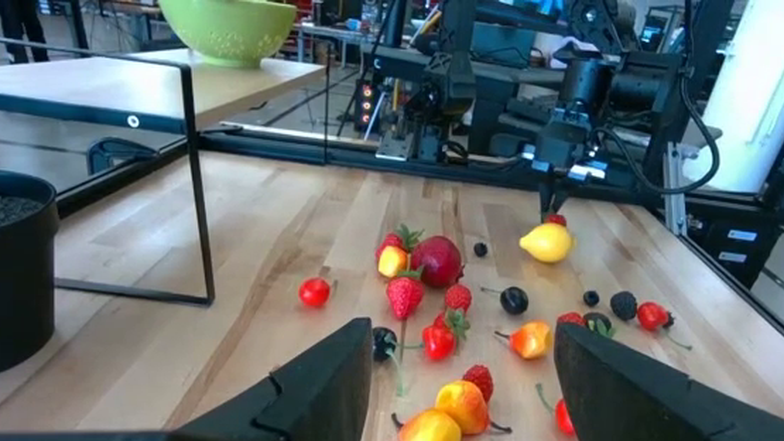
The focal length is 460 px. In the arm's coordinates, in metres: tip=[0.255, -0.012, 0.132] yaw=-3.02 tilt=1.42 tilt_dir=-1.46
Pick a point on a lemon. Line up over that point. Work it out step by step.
Lemon: pixel (547, 243)
Spot straight below the gripper: below the picture
Gap right in the picture ≈ 0.146 m
Gap up in the picture ≈ 0.377 m
Picture right, in the arm's axes = (cos(yaw), sin(yaw)) = (cos(-3.02), sin(-3.02)) = (-0.993, -0.121)
Picture up, in the arm's axes = (-sin(yaw), cos(yaw)) = (0.121, -0.993)
Move = gap right × picture right + gap up × picture up = 0.146 × (-0.993, -0.121) + 0.377 × (0.121, -0.993) = (-0.099, -0.392) m
Target = tip + move = (0.255, -0.012) + (-0.099, -0.392) = (0.156, -0.404) m
Length of the move = √((-0.099)² + (-0.392)²) = 0.404 m
Lined up to begin with (within 0.02 m)? 0.404 ≥ 0.02, so no
